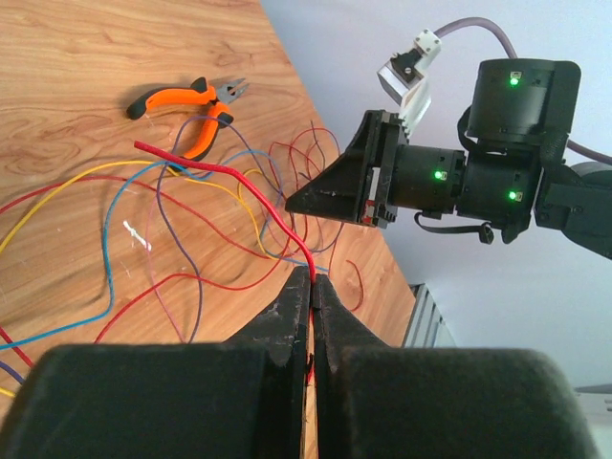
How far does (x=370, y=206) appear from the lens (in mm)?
318

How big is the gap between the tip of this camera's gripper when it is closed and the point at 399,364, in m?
0.116

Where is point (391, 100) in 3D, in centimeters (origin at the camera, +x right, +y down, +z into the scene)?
(12.6, -20.8, 58.7)

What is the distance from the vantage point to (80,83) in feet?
0.851

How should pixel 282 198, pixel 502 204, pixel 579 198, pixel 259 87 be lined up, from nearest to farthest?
1. pixel 579 198
2. pixel 502 204
3. pixel 282 198
4. pixel 259 87

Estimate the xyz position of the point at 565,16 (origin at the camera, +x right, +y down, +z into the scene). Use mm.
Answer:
(322, -274, 468)

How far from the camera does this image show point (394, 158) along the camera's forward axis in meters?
0.312

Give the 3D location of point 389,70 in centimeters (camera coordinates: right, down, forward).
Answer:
(7.0, -14.7, 33.6)

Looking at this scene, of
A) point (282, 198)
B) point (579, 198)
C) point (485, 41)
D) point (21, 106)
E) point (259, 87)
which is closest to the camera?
point (21, 106)

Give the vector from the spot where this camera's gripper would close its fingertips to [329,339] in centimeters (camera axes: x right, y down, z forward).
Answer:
(0.5, 0.4, -7.0)

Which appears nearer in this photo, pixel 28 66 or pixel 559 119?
pixel 28 66

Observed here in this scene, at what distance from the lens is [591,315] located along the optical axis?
59.8 cm

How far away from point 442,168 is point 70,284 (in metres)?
0.277

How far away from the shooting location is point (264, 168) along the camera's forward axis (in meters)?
0.401

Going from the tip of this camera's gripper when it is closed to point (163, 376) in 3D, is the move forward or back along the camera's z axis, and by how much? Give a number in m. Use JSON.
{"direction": "back", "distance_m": 0.116}

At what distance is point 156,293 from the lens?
252 mm

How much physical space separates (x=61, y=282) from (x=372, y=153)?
243 millimetres

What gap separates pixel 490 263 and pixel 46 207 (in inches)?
24.44

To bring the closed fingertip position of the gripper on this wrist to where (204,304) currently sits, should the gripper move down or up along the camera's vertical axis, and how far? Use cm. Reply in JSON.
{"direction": "down", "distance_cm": 3.5}

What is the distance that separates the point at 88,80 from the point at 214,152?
0.113 metres

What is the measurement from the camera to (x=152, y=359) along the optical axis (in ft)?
0.112

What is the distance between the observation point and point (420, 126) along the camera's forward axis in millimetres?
585

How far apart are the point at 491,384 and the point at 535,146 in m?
0.301

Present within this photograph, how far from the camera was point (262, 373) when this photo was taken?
4.0cm

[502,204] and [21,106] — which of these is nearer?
[21,106]

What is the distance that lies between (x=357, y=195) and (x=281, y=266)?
0.105m
